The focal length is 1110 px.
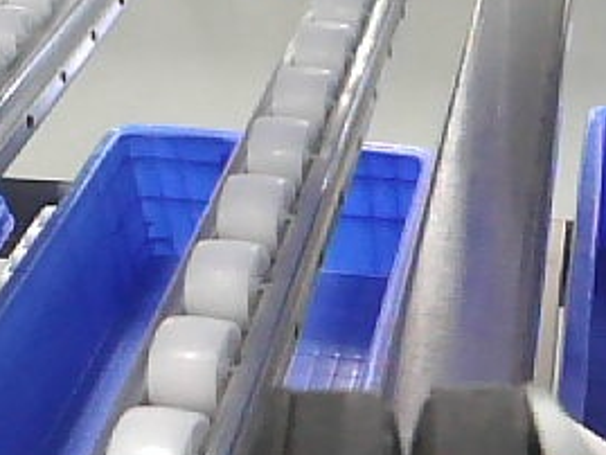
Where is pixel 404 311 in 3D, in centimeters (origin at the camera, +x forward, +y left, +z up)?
(31.0, -2.8, -2.4)

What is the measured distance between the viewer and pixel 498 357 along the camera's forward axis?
0.295 meters

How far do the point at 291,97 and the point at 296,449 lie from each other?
0.371 m

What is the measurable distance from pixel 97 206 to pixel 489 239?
0.711 m

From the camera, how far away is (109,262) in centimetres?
105.5

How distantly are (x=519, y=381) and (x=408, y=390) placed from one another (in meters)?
0.029

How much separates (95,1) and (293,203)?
0.713 feet

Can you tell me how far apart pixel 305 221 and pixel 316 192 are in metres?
0.020

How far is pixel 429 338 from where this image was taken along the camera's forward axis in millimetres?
303

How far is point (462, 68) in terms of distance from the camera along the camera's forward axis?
1.330ft

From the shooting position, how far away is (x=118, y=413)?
0.339 meters

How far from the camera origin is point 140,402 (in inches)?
13.60

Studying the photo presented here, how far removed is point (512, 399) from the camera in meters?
0.109

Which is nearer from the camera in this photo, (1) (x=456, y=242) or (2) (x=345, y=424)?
(2) (x=345, y=424)

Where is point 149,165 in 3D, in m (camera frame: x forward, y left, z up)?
(1.039, 0.140, 0.057)

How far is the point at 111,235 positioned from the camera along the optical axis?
1.034 meters

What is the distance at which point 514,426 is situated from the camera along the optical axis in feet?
0.341

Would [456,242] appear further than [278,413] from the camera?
Yes

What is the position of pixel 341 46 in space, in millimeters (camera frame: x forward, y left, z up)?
(494, -17, 81)

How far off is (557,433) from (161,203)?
3.221ft
